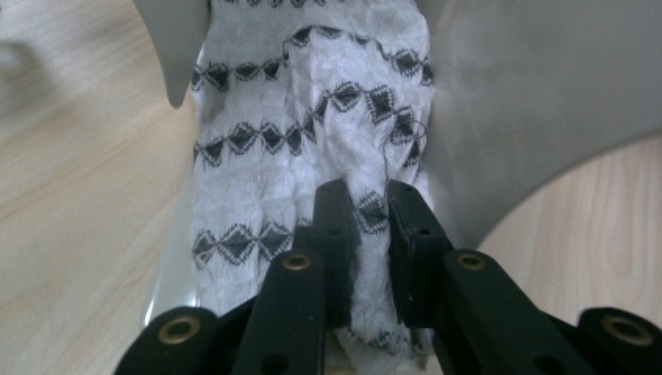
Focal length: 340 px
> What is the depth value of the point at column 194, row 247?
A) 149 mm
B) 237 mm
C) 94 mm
C)
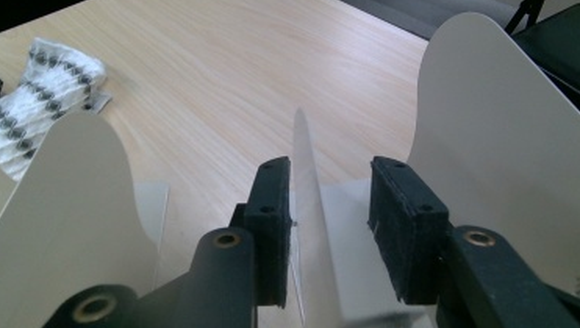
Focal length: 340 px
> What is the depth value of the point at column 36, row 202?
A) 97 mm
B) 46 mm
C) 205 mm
A)
